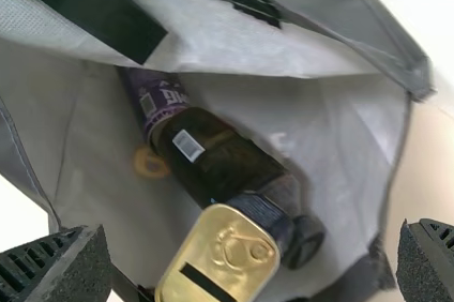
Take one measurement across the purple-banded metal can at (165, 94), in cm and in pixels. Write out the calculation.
Real size ~ 4.9 cm
Opposite edges: (134, 106), (184, 87)
Size in the image = sqrt((184 - 134)**2 + (106 - 87)**2) = 53 px
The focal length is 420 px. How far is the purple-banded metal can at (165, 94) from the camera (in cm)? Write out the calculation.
Distance from the camera = focal length * real size / size in the image = 420 * 4.9 / 53 = 38.8 cm
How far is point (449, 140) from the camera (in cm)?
42.2
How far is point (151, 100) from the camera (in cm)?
38.5
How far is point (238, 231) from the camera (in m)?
0.261
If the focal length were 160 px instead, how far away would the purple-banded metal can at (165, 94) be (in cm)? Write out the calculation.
Distance from the camera = focal length * real size / size in the image = 160 * 4.9 / 53 = 14.8 cm
